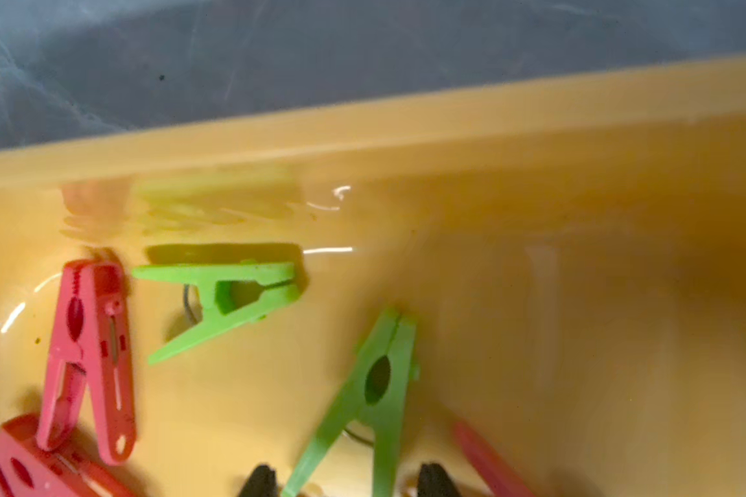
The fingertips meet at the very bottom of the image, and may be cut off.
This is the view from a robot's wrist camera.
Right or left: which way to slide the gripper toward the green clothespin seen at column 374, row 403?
Right.
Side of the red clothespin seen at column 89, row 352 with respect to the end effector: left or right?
Left.
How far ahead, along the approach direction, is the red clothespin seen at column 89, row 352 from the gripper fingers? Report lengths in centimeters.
About 3.7 centimeters.
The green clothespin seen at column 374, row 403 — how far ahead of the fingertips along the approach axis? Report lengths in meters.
About 0.023 meters.
